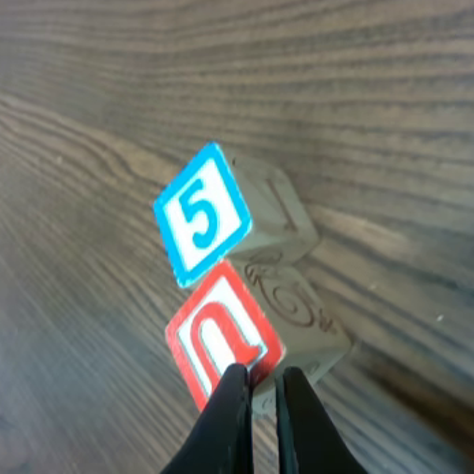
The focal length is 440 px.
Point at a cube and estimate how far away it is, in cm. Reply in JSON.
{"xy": [254, 321], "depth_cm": 10.1}
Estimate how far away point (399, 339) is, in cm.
11.0
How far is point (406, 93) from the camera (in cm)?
11.9
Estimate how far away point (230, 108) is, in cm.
16.2
